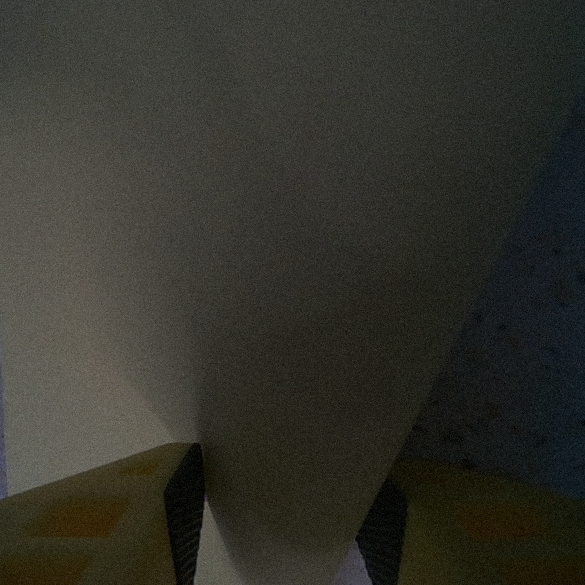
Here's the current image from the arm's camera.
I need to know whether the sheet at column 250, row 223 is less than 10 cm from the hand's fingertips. Yes
